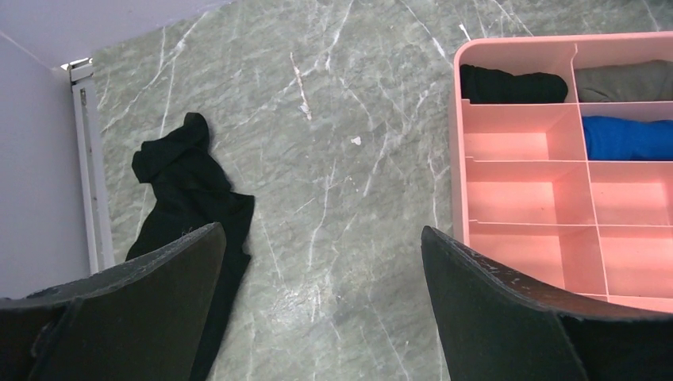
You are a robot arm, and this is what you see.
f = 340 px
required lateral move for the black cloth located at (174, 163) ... Left
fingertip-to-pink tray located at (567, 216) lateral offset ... Right by 239 millimeters
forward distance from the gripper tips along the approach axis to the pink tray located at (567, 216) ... 120 millimeters
